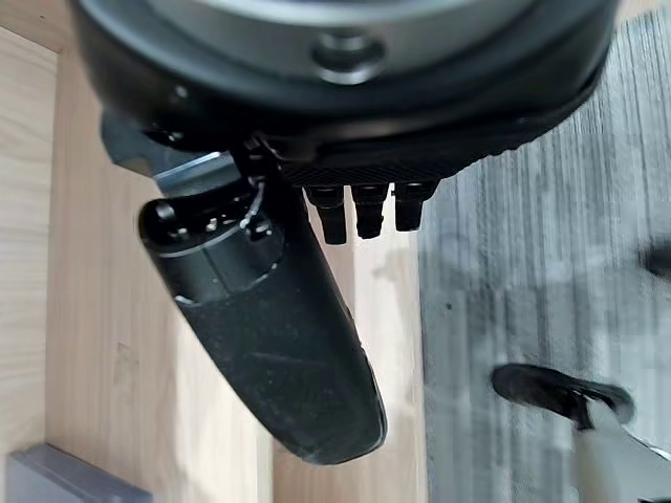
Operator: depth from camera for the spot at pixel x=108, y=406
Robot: Roughly 0.288 metres.
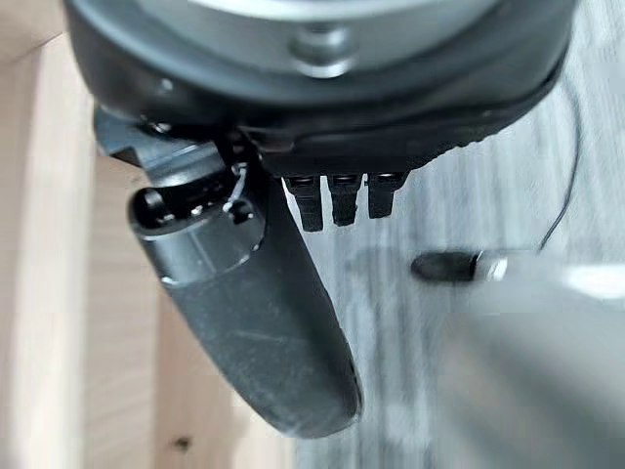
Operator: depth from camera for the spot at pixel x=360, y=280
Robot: Roughly 0.641 metres.
